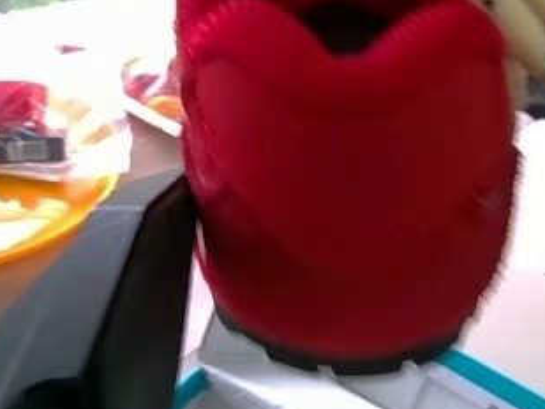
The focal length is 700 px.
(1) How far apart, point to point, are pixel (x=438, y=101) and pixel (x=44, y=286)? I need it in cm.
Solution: About 4.7 cm.
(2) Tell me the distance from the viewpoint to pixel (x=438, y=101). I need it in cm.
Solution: About 7.9 cm.
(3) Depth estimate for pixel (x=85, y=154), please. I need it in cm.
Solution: About 47.1 cm.
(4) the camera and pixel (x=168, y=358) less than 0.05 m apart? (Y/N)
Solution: N.
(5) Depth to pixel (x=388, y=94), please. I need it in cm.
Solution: About 7.7 cm.
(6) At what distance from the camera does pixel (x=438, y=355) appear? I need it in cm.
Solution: About 10.1 cm.
